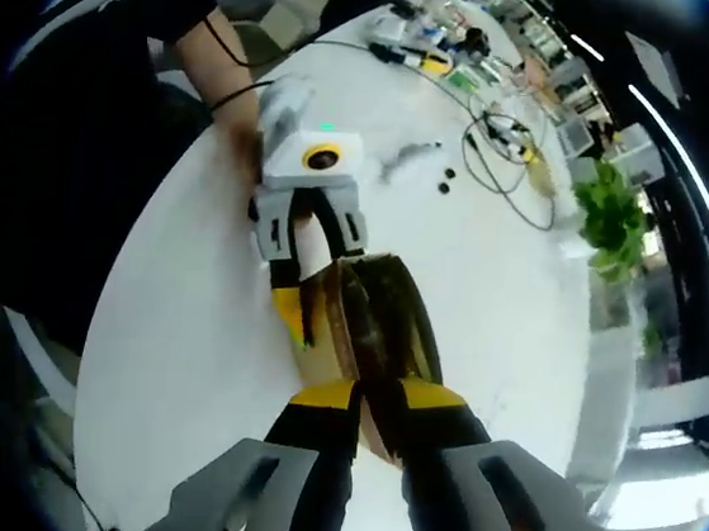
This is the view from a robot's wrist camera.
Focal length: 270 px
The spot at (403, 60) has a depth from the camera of 17.9 in.
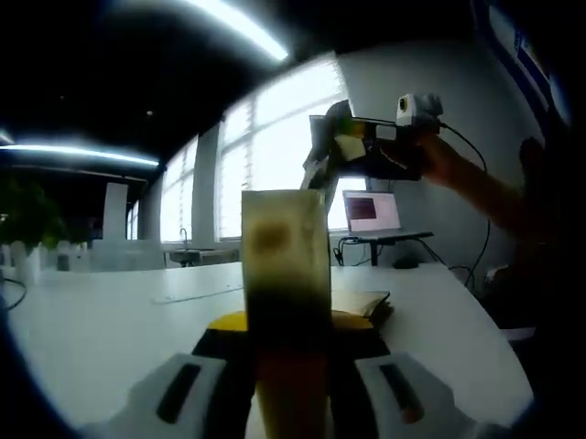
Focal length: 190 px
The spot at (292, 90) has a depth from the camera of 69.9 in.
